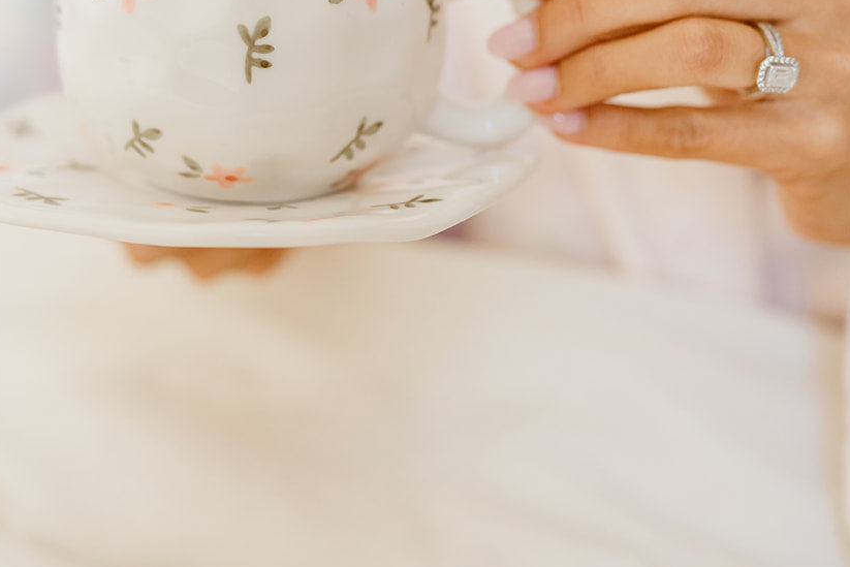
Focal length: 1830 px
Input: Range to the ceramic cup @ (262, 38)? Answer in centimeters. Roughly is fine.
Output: The camera is 43 cm from the ceramic cup @ (262, 38).
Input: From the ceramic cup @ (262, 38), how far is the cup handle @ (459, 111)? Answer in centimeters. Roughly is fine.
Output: Somewhere around 8 cm.
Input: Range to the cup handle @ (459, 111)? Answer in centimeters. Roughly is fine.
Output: Close to 49 cm.
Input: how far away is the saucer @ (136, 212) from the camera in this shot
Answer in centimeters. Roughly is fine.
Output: Roughly 43 cm.
